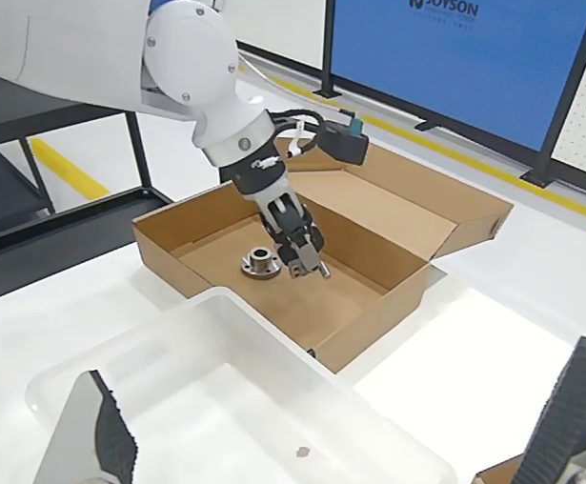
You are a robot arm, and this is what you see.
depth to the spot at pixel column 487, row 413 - 419 mm
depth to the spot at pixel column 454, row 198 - 708 mm
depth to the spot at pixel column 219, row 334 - 499 mm
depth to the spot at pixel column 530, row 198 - 1862 mm
